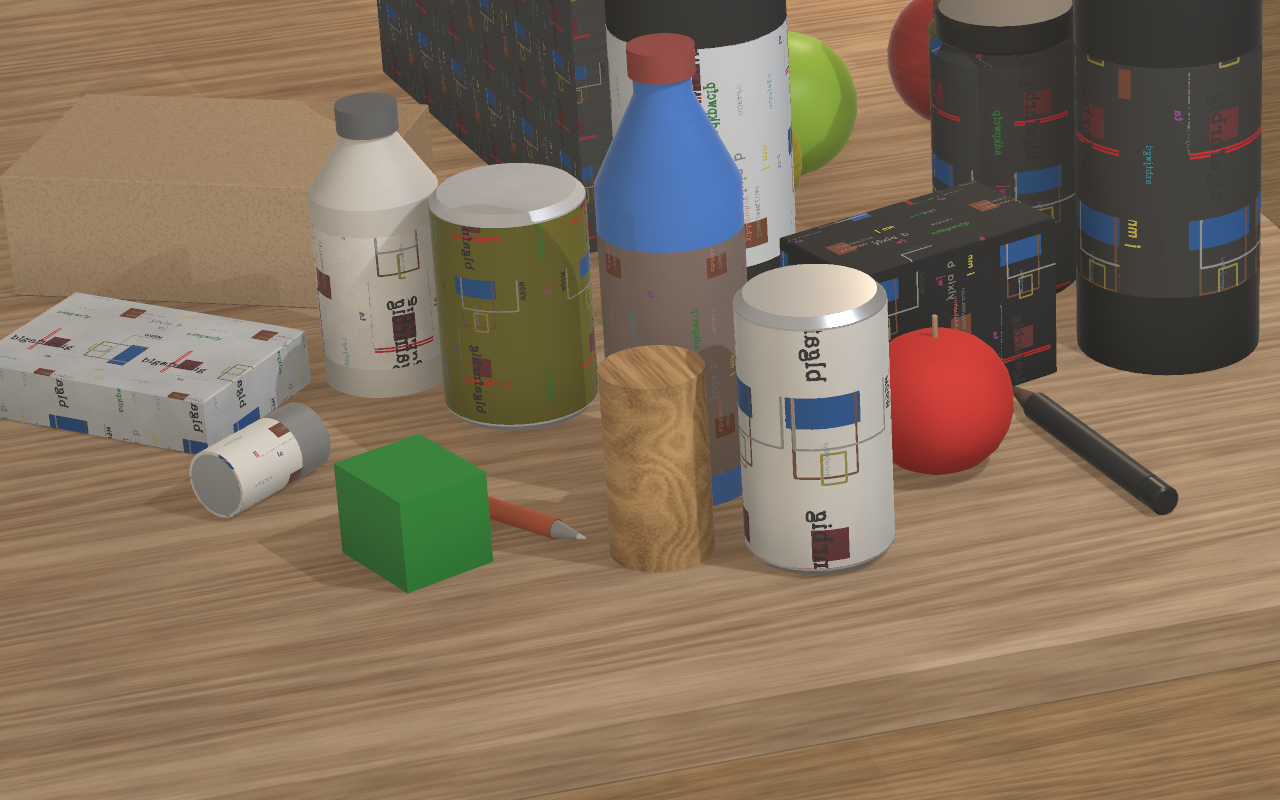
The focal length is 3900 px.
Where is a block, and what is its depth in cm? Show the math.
Position in the image: (413, 512)
Opposite edges: (339, 520), (488, 505)
Apparent size = sqrt((488 - 339)**2 + (520 - 505)**2) = 150 px
Actual size ~ 6.9 cm
Depth = focal length * actual size / apparent size = 3900 * 6.9 / 150 = 179.4 cm
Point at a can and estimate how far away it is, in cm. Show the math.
Position in the image: (514, 296)
Opposite edges: (504, 163), (526, 429)
Apparent size = sqrt((526 - 504)**2 + (429 - 163)**2) = 267 px
Actual size ~ 12.7 cm
Depth = focal length * actual size / apparent size = 3900 * 12.7 / 267 = 185.5 cm
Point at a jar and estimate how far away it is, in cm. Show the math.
Position in the image: (1008, 107)
Opposite edges: (932, 147), (1074, 146)
Apparent size = sqrt((1074 - 932)**2 + (147 - 146)**2) = 142 px
Actual size ~ 7.0 cm
Depth = focal length * actual size / apparent size = 3900 * 7.0 / 142 = 192.3 cm
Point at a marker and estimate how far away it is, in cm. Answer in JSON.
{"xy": [1098, 451], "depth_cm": 175.9}
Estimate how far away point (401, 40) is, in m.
2.264
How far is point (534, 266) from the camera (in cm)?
180.5
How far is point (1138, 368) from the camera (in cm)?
186.1
